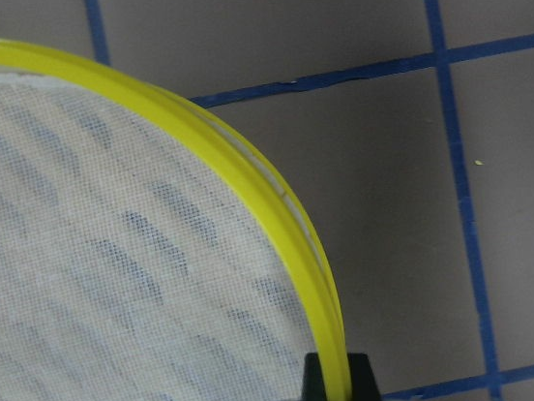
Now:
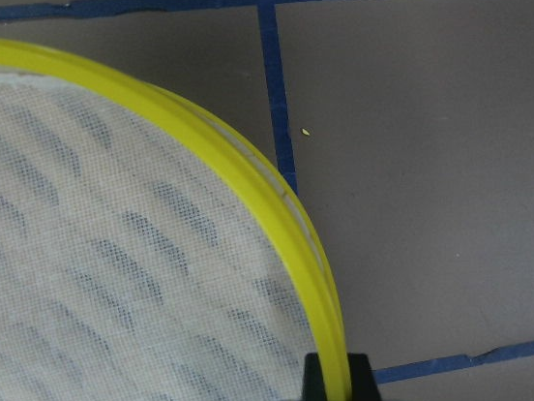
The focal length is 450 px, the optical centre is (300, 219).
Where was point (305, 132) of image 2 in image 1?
[478, 162]
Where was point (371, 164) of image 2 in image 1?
out of view
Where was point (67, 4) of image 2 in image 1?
[293, 81]
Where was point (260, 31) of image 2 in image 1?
[438, 86]
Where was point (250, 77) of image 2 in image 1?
[431, 123]
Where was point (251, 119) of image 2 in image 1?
[433, 156]
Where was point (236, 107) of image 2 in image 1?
[422, 147]
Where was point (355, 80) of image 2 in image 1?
[517, 117]
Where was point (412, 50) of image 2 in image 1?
out of view
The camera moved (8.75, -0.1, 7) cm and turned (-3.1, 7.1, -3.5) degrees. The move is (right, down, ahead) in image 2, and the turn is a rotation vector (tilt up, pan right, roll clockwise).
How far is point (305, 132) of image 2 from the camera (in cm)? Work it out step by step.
In image 1: (478, 162)
Lens distortion: small
Without the rotation = (478, 162) rotated by (3.1, -7.1, 3.5) degrees = (421, 149)
Shift in x = 421 - 305 = 116 px
Pixels from centre = 421 - 300 = 121 px
Depth = (focal length * move right - pixels from centre * move ahead) / shift = (450 * 8.75 - 121 * 7) / 116 = (3937.5 - 847) / 116 = 3090.5 / 116 = 26.6 cm
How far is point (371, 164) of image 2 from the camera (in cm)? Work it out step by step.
In image 1: out of view, so can't triangulate
Estimated depth ≈ 27.4 cm
